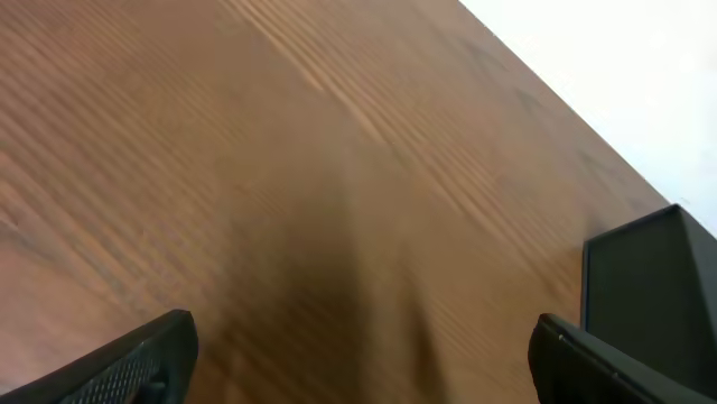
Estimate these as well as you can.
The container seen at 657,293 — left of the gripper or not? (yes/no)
No.

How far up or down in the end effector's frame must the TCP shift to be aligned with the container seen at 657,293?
3.8 inches down.

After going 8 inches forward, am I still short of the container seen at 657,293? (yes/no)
No.

